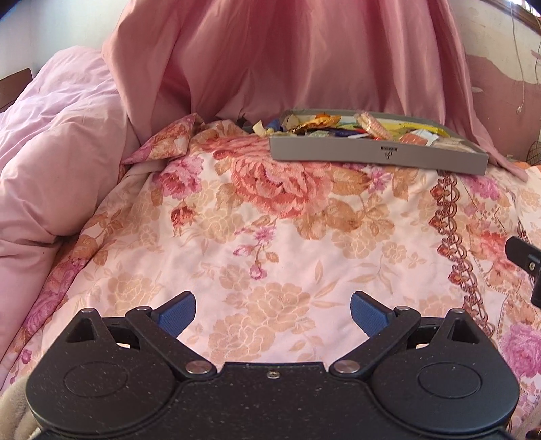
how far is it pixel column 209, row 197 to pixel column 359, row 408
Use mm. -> Around 351mm.
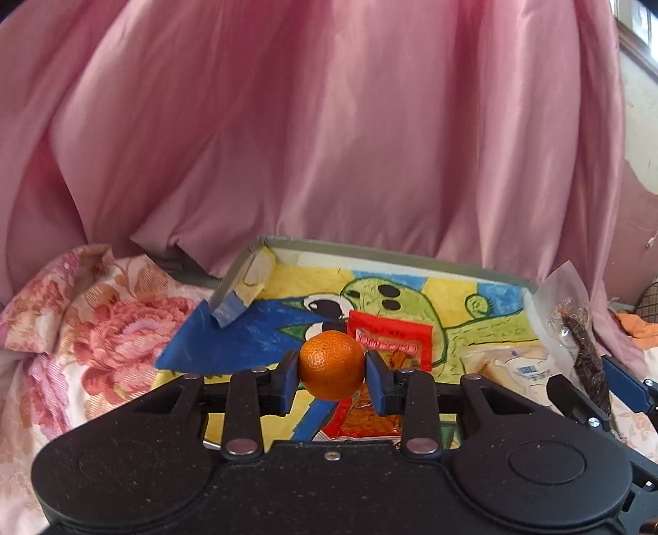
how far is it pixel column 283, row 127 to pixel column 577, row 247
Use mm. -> Around 461mm.
